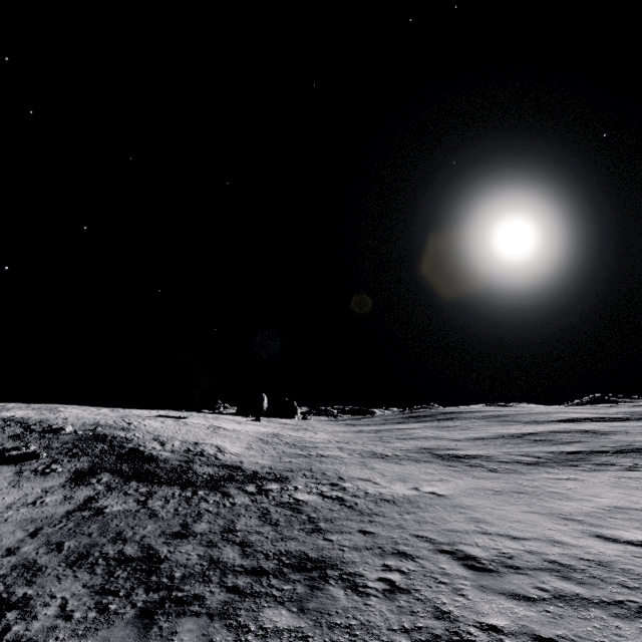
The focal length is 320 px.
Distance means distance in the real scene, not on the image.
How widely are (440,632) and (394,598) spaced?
147 centimetres

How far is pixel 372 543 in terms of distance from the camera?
34.3ft

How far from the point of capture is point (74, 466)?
24.5 m

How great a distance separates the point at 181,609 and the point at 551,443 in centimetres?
3442

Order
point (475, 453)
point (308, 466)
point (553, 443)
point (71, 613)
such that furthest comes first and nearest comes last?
point (553, 443) > point (475, 453) > point (308, 466) > point (71, 613)

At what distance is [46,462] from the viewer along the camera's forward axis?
24875mm

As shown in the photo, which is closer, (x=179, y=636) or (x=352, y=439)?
(x=179, y=636)

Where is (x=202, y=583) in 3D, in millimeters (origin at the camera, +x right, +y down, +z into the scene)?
(-3307, 7297, 8930)

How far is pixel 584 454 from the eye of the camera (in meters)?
24.3

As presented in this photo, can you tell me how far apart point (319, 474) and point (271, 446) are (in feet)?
47.1

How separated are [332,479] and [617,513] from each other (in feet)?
44.5

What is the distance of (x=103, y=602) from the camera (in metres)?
8.48

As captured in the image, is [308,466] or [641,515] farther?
[308,466]

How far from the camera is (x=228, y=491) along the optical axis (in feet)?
62.3

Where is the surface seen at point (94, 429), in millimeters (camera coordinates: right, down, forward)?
(-24444, 11761, 34688)

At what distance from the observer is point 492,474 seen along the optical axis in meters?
19.8

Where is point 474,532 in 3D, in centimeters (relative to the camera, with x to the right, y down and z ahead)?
(514, 705, 1072)

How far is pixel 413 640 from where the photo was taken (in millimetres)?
5824

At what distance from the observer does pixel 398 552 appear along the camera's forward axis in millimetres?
9633

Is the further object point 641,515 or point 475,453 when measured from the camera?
point 475,453

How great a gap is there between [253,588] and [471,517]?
8525mm

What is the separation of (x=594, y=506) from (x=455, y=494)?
17.5 feet

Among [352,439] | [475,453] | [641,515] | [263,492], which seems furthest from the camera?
[352,439]
